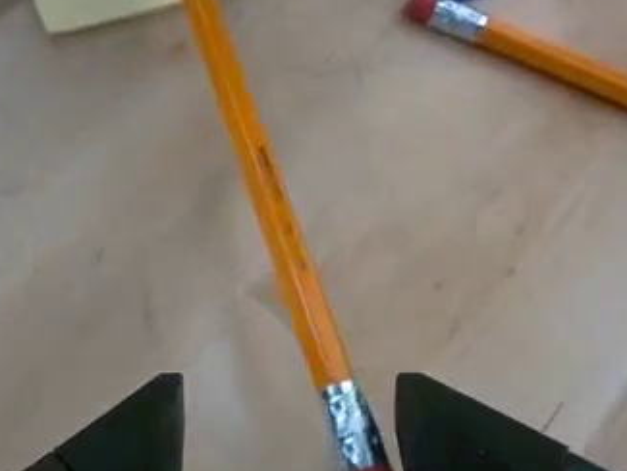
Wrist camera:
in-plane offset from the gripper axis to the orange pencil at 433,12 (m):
right: 0.04, up: 0.07
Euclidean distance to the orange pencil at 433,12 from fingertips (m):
0.12
